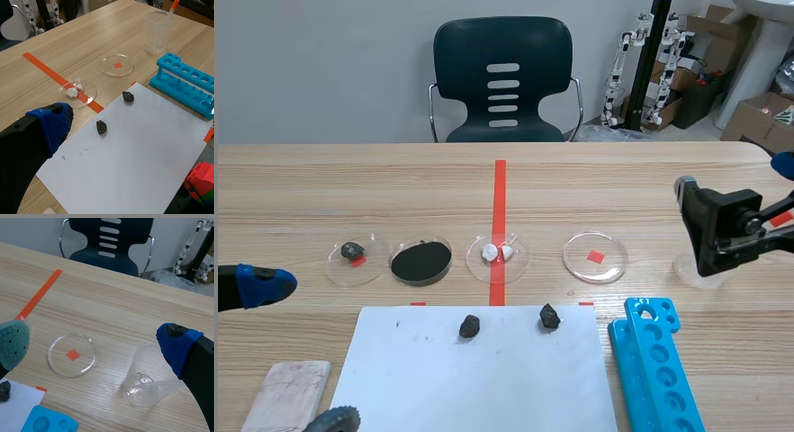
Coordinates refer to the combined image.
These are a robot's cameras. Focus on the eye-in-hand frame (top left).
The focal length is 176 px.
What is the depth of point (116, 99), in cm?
40.9
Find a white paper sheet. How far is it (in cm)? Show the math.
Pixel: (131, 147)
Endpoints: (78, 130), (176, 192)
Size in the image = sqrt((176 - 78)^2 + (192 - 130)^2) = 116 px
True size ≈ 21.1 cm
Distance = focal length * true size / size in the image = 176 * 21.1 / 116 = 32.0 cm
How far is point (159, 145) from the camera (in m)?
0.34
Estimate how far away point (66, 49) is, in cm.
53.2
